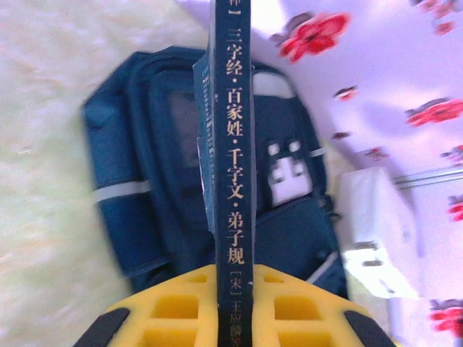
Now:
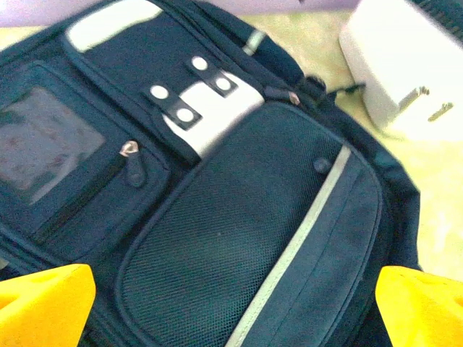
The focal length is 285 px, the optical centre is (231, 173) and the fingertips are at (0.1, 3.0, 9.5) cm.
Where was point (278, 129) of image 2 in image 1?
[312, 217]
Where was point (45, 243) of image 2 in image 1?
[184, 198]
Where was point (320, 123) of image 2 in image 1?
[328, 229]
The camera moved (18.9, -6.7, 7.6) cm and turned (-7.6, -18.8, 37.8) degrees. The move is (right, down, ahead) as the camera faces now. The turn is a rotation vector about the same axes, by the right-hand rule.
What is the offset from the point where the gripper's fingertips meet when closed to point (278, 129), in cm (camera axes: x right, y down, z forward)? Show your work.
Same point in image 1: (312, 217)
Lens distortion: small
With the camera's turn undone = (312, 217) rotated by (7.6, 18.8, -37.8) degrees = (421, 83)
Parallax in x = 421 - 278 = 143 px
Pixels from centre = 421 - 231 = 190 px
Depth = (focal length * move right - pixels from centre * move ahead) / parallax = (285 * 18.9 - 190 * 7.6) / 143 = (5386.5 - 1444) / 143 = 3942.5 / 143 = 27.6 cm
Right of the camera = (x - centre x) * depth / focal length = (278 - 231) * 27.6 / 285 = 4.6 cm
Down from the camera = (y - centre y) * depth / focal length = (129 - 173) * 27.6 / 285 = -4.3 cm
From the fingertips = (right, down, depth) - fingertips = (4.6, -4.3, 27.6) - (0.1, 3.0, 9.5) = (4.5, -7.3, 18.1) cm
Between the fingers? no
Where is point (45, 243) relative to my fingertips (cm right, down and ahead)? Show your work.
Same point in image 1: (184, 198)
Lens distortion: small
With the camera's turn undone = (184, 198) rotated by (7.6, 18.8, -37.8) degrees = (285, 156)
Parallax in x = 285 - 45 = 240 px
Pixels from centre = 285 - 231 = 54 px
Depth = (focal length * move right - pixels from centre * move ahead) / parallax = (285 * 18.9 - 54 * 7.6) / 240 = (5386.5 - 410.4) / 240 = 4976.1 / 240 = 20.7 cm
Right of the camera ≈ -13.7 cm
Down from the camera ≈ 5.2 cm
From the fingertips = (right, down, depth) - fingertips = (-13.7, 5.2, 20.7) - (0.1, 3.0, 9.5) = (-13.8, 2.2, 11.2) cm
Between the fingers? no
